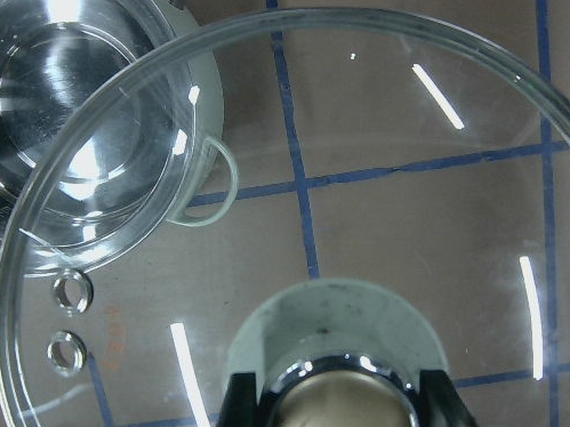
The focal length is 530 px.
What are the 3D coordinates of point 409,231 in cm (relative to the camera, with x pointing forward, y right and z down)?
(51.7, 12.3, 1.7)

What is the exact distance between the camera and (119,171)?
45.6 cm

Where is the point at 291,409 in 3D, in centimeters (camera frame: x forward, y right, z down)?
(14.3, 0.2, 5.3)

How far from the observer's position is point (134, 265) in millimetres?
535

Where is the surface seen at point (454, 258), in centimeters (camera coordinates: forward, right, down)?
(52.3, 16.9, 4.5)

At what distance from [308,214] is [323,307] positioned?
1.156ft

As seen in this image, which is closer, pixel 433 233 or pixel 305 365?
pixel 305 365

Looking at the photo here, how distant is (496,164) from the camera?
49.8 cm

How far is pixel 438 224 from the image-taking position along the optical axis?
0.515 metres

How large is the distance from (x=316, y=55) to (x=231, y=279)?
23.3cm

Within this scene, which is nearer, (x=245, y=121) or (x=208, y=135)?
(x=208, y=135)

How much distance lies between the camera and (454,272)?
1.730 feet

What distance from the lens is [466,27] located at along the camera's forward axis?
46.9 centimetres

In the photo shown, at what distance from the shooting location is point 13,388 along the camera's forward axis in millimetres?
203

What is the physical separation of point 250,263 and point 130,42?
0.232 m

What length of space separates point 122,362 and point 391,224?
1.031 feet

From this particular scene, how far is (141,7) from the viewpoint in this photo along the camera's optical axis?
1.158 feet

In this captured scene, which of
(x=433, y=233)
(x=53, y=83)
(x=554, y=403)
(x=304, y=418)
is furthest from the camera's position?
(x=554, y=403)

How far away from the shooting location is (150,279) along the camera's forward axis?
538mm

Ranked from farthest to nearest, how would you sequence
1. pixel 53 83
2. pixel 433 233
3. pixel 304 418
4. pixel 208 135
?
pixel 433 233 > pixel 53 83 > pixel 208 135 > pixel 304 418

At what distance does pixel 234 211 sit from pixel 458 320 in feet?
0.837

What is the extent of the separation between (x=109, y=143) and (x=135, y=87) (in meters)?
0.277

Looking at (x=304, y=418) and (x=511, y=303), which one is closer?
(x=304, y=418)
